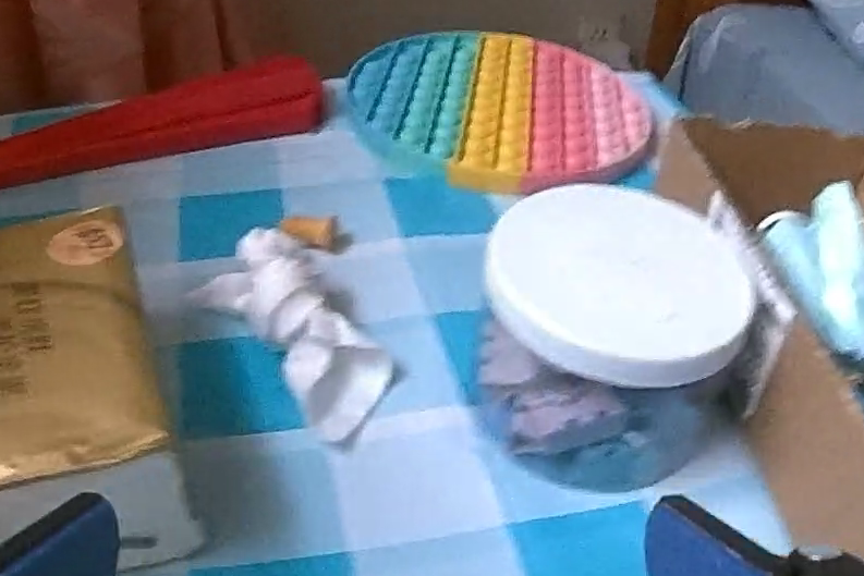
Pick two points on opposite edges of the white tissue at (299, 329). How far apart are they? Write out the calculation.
Real span ≈ 7.4 cm
Opposite edges: (244, 271), (374, 408)
Span in the image = sqrt((374 - 244)^2 + (408 - 271)^2) = 189 px
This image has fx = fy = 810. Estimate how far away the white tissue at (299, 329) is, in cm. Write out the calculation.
Distance = focal length * real span / span in the image = 810 * 7.4 / 189 = 31.7 cm
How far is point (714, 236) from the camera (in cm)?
28.5
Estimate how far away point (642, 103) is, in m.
0.50
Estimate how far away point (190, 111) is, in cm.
45.0
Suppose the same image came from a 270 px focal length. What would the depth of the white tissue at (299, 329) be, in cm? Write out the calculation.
Distance = focal length * real span / span in the image = 270 * 7.4 / 189 = 10.6 cm
